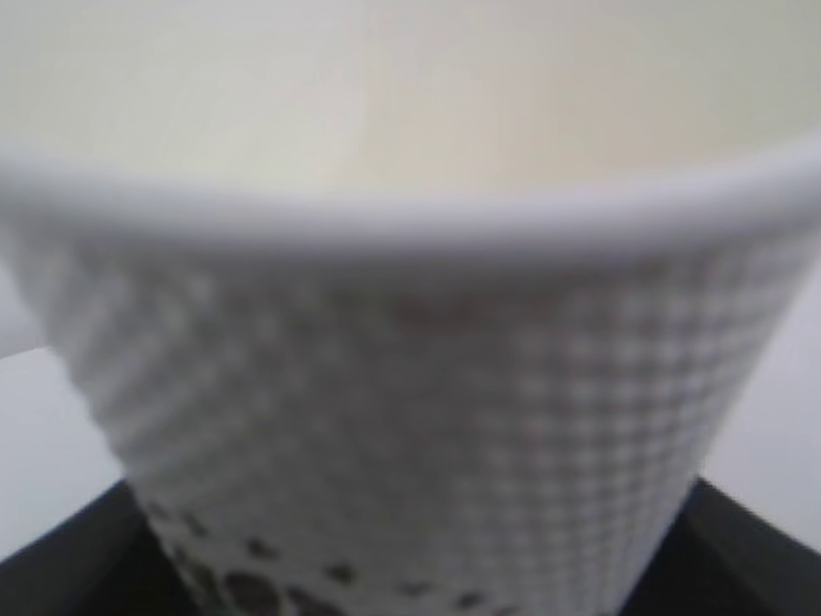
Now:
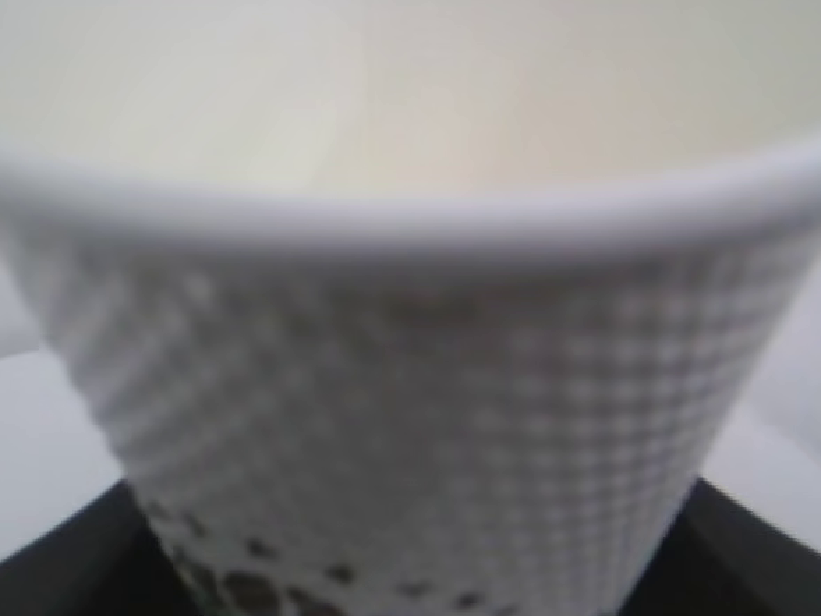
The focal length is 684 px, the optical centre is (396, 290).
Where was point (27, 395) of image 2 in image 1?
[1, 423]
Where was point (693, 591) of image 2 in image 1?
on the gripper
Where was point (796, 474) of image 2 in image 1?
out of view
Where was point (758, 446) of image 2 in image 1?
out of view
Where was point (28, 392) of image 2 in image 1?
[2, 419]
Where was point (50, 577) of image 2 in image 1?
on the gripper
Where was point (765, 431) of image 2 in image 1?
out of view
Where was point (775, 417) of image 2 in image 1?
out of view
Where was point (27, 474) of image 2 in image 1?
[5, 541]
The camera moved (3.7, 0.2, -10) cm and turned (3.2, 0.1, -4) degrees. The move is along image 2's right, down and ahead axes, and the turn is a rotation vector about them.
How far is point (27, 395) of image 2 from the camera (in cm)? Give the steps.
In image 1: (1, 423)
Lens distortion: small
Without the rotation = (1, 423) rotated by (-3.2, -0.1, 4) degrees = (-15, 435)
Shift in x = -15 - 27 = -42 px
Pixels from centre = -15 - 396 = -411 px
Depth = (focal length * move right - pixels from centre * move ahead) / shift = (684 * 3.7 - (-411) * (-10)) / (-42) = (2530.8 - 4110) / (-42) = -1579.2 / (-42) = 37.6 cm
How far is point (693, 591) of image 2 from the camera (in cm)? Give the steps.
In image 1: it moves with the camera, so can't triangulate
Estimated depth ~ 7.9 cm
